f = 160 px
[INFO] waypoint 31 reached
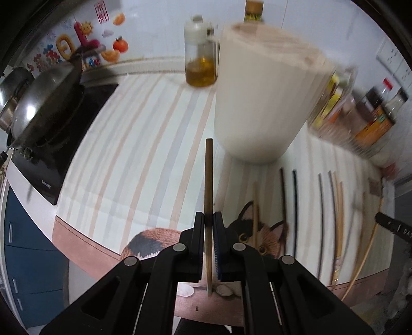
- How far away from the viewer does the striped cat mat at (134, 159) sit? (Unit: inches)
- 11 inches
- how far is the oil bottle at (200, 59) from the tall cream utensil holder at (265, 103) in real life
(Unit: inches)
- 9 inches
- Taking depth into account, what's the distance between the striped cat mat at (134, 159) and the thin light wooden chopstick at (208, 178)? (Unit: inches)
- 8 inches
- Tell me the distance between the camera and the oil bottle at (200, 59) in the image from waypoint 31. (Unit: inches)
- 11 inches
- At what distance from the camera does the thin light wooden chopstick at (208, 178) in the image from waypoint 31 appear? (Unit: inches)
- 5 inches
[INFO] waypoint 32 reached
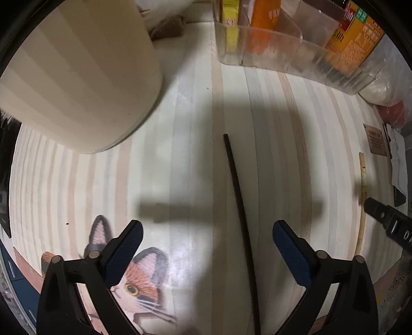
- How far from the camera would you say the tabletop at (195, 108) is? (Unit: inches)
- 6 inches
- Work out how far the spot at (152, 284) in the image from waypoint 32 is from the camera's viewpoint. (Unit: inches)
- 5 inches
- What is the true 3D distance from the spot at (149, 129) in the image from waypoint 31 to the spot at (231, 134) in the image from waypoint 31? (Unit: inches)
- 7 inches
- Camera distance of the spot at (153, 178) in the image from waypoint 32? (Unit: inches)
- 6 inches
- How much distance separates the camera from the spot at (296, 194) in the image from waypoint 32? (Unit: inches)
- 6 inches
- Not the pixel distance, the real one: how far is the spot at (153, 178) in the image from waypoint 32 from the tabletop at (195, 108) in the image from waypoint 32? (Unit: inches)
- 3 inches
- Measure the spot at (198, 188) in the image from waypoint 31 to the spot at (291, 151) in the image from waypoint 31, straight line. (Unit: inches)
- 8 inches
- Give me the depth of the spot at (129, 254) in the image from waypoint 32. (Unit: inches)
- 3 inches
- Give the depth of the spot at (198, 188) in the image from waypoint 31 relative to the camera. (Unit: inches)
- 10 inches
